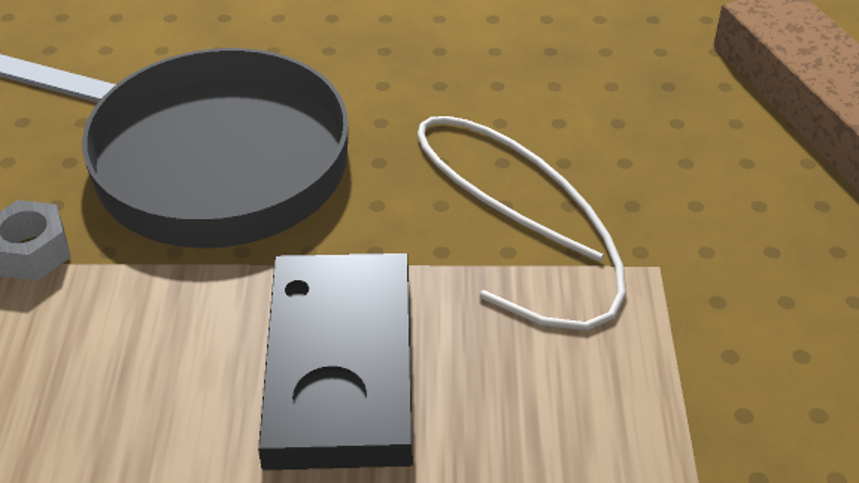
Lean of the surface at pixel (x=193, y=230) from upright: 4 deg
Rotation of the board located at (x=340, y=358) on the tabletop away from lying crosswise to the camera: 88 deg
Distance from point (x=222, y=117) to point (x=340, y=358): 18 centimeters
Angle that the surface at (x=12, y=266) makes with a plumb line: 0 deg
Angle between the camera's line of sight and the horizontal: 46 deg
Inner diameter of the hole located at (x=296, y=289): 1 centimeter
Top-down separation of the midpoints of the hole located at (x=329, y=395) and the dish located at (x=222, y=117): 17 centimeters
